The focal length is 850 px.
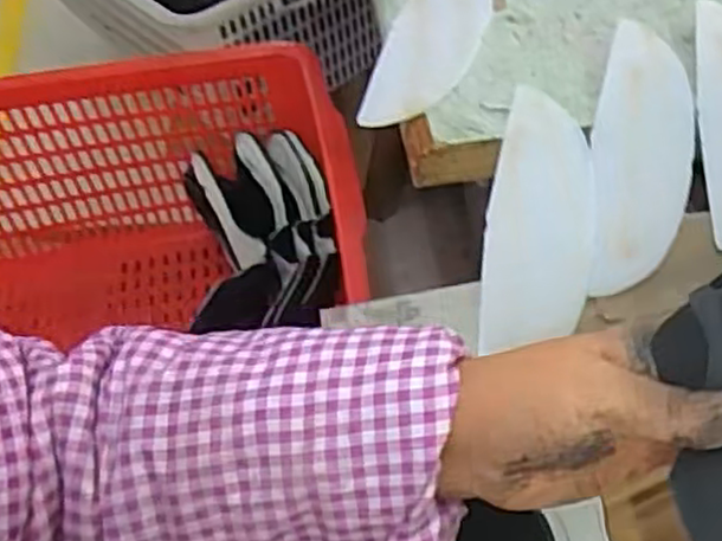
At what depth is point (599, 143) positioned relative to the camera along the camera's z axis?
0.581 m

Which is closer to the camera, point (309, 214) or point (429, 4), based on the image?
point (429, 4)

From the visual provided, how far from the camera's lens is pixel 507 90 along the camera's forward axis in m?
0.607

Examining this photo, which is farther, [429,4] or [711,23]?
[429,4]

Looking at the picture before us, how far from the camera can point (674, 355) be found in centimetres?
29.9

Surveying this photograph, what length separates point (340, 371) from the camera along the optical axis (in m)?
0.338

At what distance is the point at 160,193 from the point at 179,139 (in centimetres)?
8.8

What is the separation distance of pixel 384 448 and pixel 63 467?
0.130 meters

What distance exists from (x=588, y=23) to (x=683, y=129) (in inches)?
6.07

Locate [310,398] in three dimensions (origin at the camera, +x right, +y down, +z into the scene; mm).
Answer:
(-17, 48, 335)

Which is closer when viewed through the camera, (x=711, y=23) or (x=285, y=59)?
(x=711, y=23)

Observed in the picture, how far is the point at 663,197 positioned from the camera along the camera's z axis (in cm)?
56.1

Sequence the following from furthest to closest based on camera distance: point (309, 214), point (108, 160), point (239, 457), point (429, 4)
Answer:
point (108, 160) > point (309, 214) > point (429, 4) > point (239, 457)

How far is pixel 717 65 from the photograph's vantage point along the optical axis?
59.2cm

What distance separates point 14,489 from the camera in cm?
34.8

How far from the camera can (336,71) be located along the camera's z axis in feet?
4.063

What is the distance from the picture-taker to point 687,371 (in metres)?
0.295

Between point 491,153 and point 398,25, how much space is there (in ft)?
0.542

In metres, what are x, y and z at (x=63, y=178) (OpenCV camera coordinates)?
(-0.323, -0.106, 1.019)

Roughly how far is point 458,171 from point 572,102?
10.1 centimetres

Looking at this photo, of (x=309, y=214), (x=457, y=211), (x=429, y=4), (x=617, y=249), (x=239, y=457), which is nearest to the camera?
(x=239, y=457)

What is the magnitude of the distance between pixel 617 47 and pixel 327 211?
1.140 ft

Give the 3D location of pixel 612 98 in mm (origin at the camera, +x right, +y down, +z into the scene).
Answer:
(182, -125, 589)
